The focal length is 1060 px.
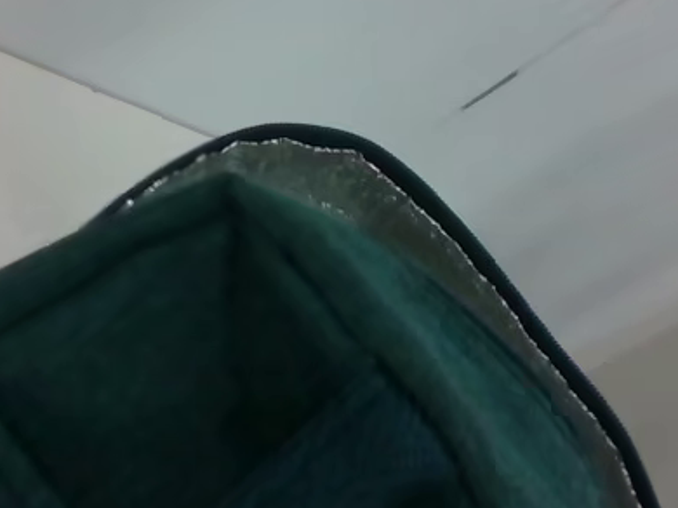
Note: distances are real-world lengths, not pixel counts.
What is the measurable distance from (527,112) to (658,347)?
0.920 m

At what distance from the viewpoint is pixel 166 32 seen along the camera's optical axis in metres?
0.518

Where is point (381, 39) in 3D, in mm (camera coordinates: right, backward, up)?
(24, -597, 121)

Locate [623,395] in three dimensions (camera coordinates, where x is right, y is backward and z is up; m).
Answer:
(0.413, -1.599, -0.207)

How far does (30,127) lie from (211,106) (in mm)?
141

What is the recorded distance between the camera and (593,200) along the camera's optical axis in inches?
38.11

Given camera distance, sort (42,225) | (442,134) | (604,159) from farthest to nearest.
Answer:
(604,159)
(442,134)
(42,225)

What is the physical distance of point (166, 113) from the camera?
58.7cm

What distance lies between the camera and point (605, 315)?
1.358 m

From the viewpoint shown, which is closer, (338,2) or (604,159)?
(338,2)

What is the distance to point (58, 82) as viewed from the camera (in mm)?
515

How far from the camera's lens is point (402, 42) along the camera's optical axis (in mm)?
609

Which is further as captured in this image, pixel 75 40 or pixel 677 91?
pixel 677 91

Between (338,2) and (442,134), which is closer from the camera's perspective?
(338,2)

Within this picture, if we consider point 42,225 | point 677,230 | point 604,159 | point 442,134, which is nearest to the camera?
point 42,225

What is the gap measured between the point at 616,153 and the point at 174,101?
0.444m

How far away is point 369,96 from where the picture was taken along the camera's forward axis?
2.140ft

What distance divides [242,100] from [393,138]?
0.148 meters

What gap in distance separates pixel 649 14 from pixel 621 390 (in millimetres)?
1000

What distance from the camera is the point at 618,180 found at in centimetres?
94.4

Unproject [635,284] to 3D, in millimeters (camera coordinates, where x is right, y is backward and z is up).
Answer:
(346, -1282, -35)

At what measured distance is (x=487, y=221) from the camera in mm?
923
